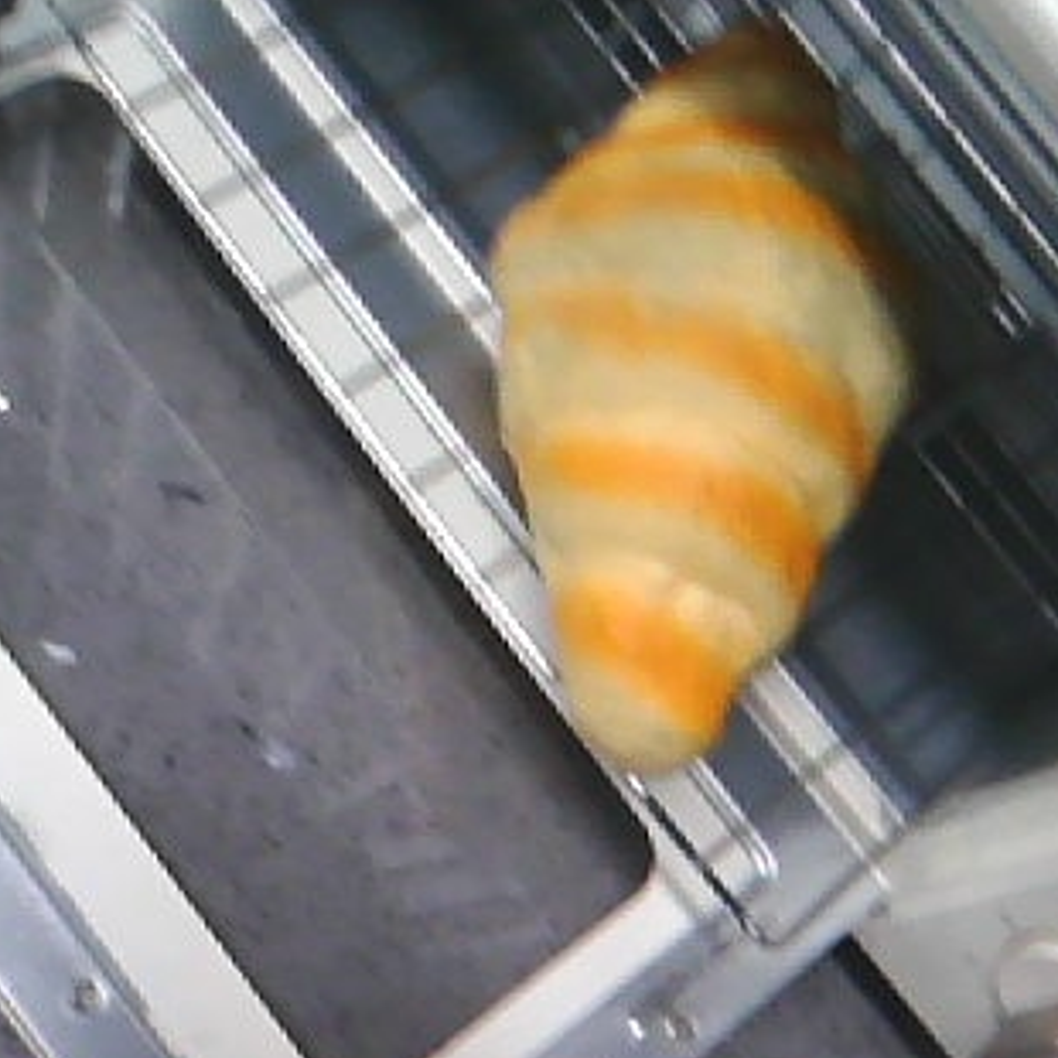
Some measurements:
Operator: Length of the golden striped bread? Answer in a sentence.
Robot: The true length of the golden striped bread, not its pixel size, is 10.6 cm.
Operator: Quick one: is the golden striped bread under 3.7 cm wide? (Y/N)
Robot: N
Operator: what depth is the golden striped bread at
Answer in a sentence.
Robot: The distance from the camera to the golden striped bread is 28.6 cm.
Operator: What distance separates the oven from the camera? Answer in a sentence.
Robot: The picture puts the oven at a depth of 38.0 cm.
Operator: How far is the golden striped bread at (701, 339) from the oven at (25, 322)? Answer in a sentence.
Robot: Between the golden striped bread at (701, 339) and the oven at (25, 322), the distance is 16.7 cm.
